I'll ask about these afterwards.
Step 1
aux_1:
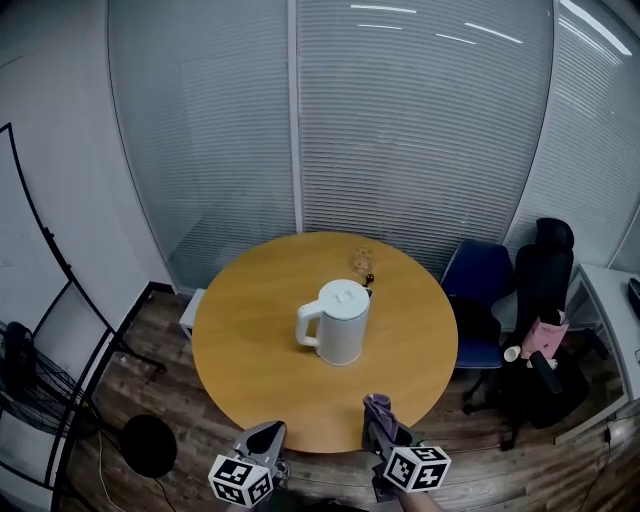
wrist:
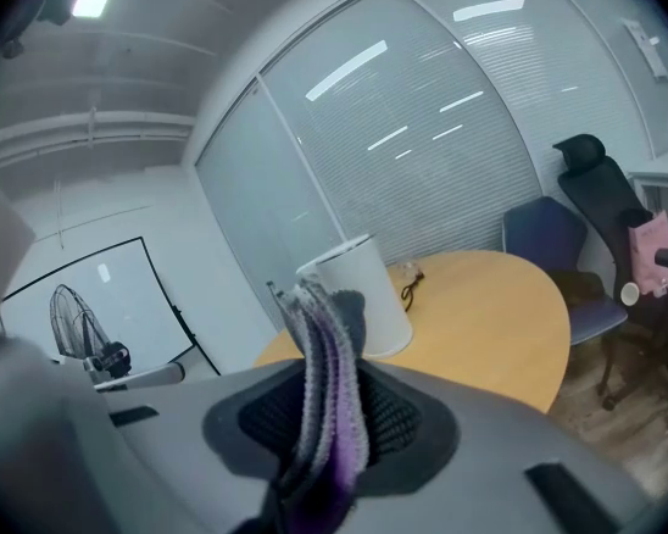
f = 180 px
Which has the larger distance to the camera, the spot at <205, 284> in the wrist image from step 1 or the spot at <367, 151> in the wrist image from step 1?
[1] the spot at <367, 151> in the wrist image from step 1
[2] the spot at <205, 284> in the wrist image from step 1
[2]
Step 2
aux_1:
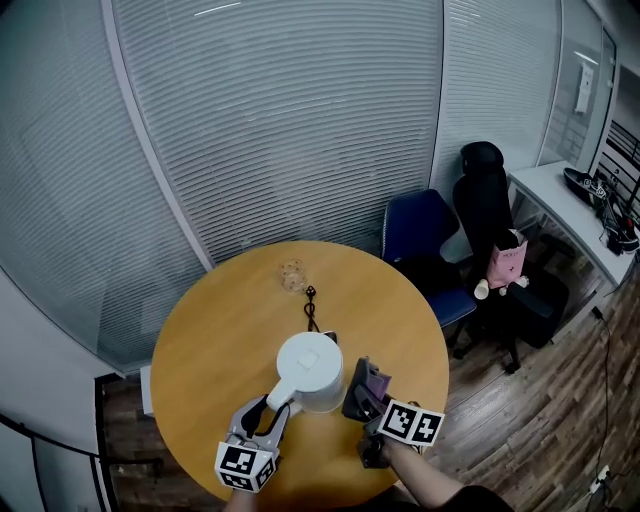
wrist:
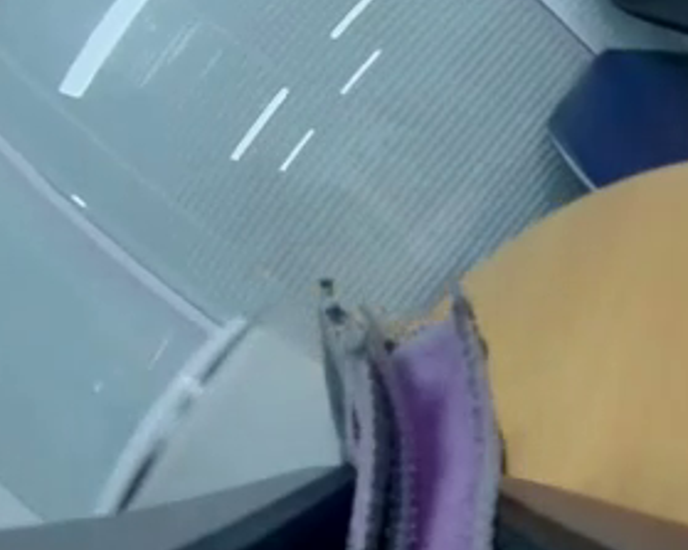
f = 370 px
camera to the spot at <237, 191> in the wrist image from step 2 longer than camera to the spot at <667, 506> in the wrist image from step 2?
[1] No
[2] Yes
[2]
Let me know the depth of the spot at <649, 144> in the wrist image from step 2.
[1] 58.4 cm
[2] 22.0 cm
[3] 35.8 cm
[1]
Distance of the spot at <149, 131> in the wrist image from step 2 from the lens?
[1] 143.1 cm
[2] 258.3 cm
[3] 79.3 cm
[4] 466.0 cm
[3]
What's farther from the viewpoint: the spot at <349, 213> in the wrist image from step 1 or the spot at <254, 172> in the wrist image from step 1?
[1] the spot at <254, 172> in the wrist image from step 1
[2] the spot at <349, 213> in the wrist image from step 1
[1]
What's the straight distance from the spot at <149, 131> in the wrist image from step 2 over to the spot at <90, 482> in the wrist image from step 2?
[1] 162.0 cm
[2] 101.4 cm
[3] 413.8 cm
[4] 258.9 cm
[2]
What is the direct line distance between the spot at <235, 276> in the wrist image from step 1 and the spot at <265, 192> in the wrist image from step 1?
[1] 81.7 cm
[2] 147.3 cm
[1]
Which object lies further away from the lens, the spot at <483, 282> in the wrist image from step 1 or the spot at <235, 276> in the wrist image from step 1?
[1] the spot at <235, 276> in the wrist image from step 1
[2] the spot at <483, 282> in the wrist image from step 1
[1]
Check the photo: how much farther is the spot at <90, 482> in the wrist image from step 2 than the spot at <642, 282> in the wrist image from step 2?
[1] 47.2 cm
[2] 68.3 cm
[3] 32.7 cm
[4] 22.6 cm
[2]
